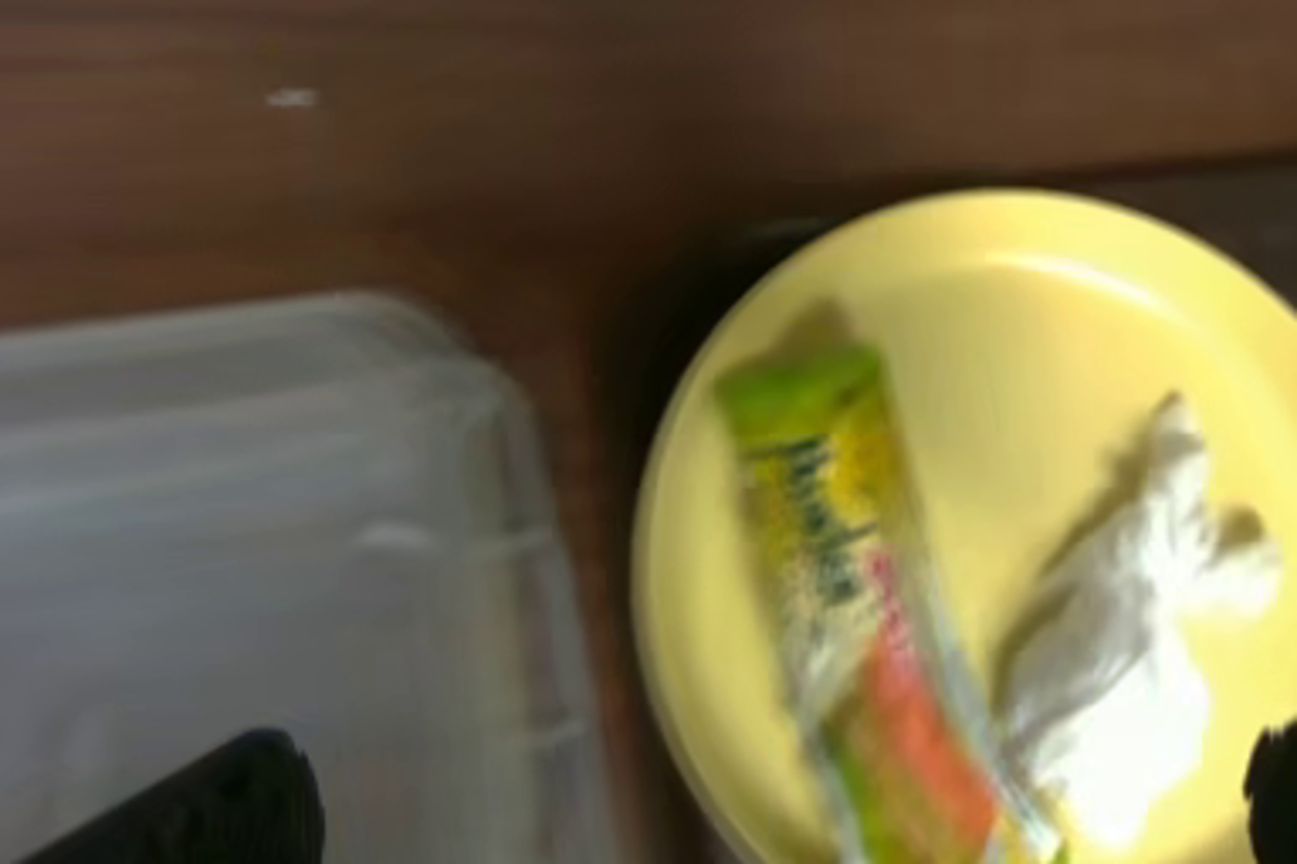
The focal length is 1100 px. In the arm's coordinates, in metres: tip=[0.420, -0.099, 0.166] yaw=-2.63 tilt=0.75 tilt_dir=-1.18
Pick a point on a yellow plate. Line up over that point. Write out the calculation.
Yellow plate: pixel (1044, 306)
Going straight down, the gripper lands at: (691, 746)
Offset right in the image ≈ 0.089 m
Offset up in the image ≈ 0.110 m
Image right, in the arm's axes = (cos(yaw), sin(yaw)) = (cos(-2.63), sin(-2.63)) = (-0.872, -0.490)
Image up, in the arm's axes = (-sin(yaw), cos(yaw)) = (0.490, -0.872)
Move = offset right * image right + offset up * image up = 0.089 * (-0.872, -0.490) + 0.110 * (0.490, -0.872) = (-0.024, -0.140) m
Target = tip + move = (0.420, -0.099) + (-0.024, -0.140) = (0.396, -0.239) m
Length of the move = sqrt((-0.024)^2 + (-0.140)^2) = 0.142 m
Already lined up (within 0.02 m)? 0.142 >= 0.02, so no
